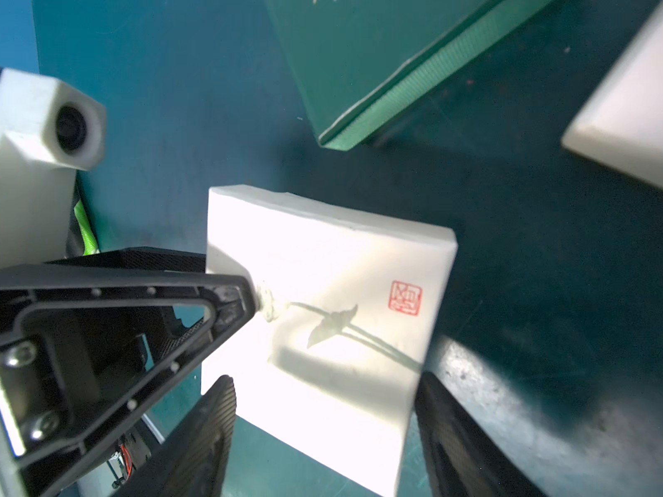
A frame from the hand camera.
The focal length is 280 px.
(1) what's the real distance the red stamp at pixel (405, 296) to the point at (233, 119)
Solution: Roughly 15 cm.
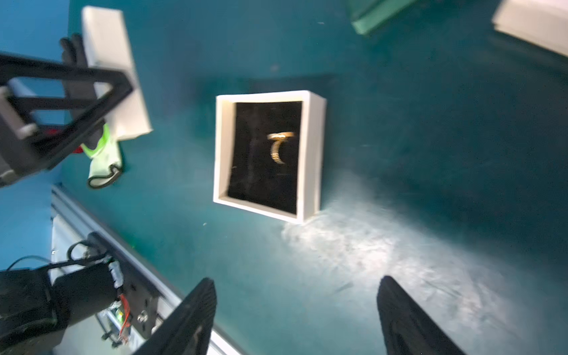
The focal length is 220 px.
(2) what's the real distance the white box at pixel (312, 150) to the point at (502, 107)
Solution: Roughly 11 cm.
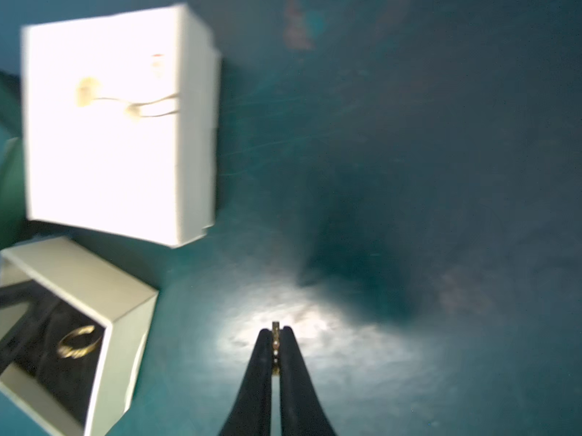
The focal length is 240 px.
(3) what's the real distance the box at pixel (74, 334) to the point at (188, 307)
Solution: Roughly 7 cm.
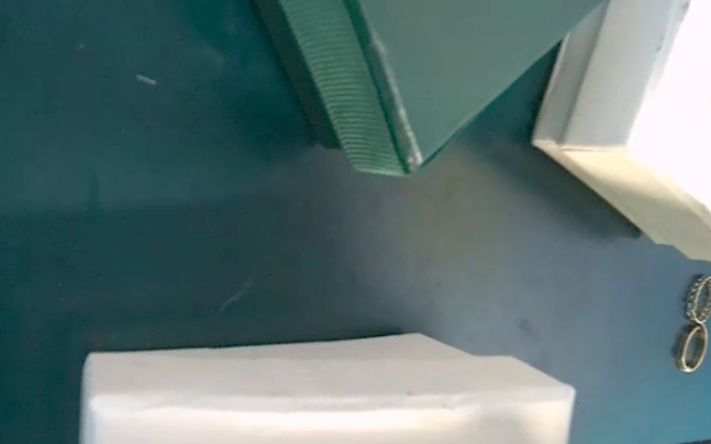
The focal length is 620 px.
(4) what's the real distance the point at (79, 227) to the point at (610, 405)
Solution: Roughly 20 cm.
